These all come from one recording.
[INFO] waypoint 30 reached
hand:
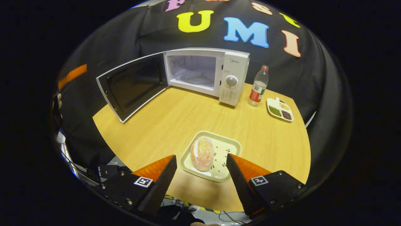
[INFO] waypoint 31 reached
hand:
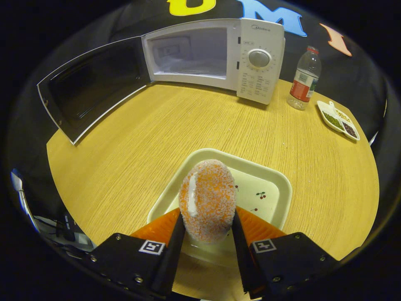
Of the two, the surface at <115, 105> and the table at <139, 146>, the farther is the surface at <115, 105>.
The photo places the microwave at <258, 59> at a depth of 18.0 cm.
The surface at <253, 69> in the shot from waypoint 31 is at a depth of 21.0 cm.
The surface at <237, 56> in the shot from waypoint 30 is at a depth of 26.1 cm.
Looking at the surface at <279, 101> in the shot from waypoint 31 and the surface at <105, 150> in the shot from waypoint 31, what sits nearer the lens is the surface at <105, 150> in the shot from waypoint 31.
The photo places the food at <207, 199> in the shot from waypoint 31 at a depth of 10.4 cm.
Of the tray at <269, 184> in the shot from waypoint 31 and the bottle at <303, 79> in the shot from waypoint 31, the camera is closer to the tray.
